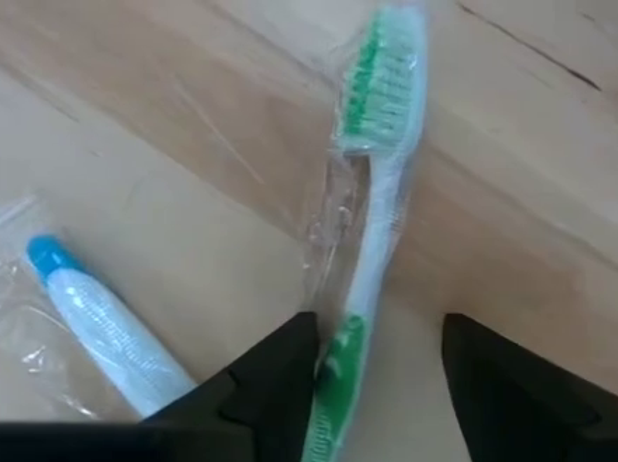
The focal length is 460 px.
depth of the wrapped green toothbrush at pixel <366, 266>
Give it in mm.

93

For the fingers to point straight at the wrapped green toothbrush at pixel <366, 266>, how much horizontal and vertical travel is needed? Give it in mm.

left by 5 / up by 21

